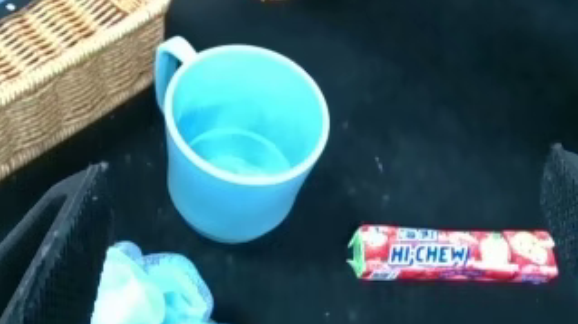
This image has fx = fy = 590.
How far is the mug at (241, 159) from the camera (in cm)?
32.1
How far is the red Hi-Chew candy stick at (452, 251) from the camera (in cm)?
35.1
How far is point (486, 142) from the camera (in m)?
0.414
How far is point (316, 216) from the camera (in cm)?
36.4
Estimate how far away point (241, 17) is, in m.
0.426
